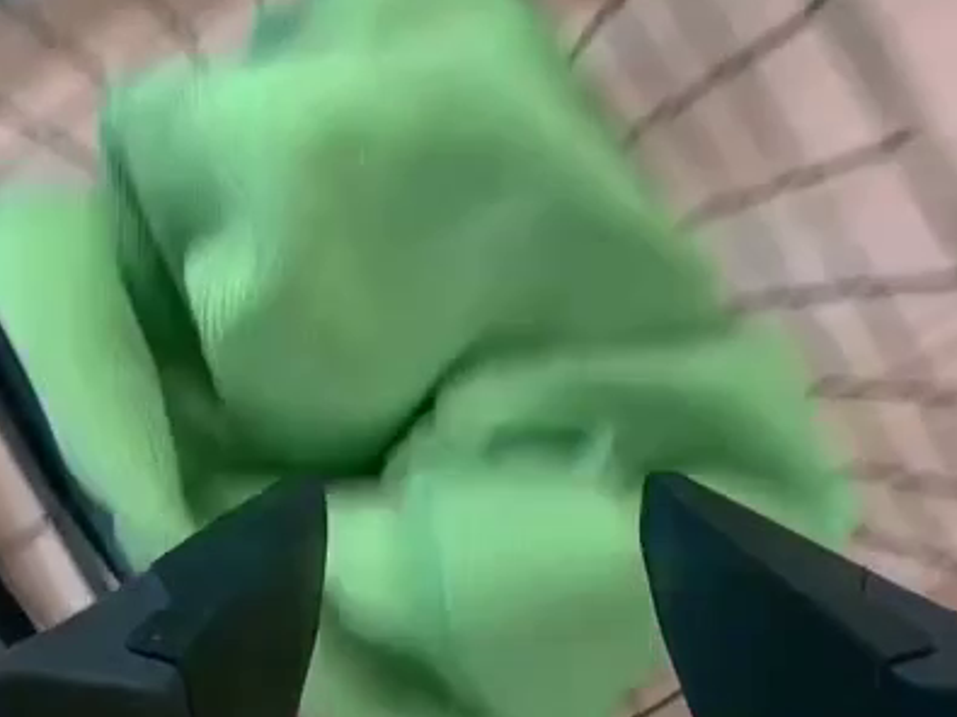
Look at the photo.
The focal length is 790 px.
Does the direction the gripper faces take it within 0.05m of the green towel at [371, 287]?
Yes.

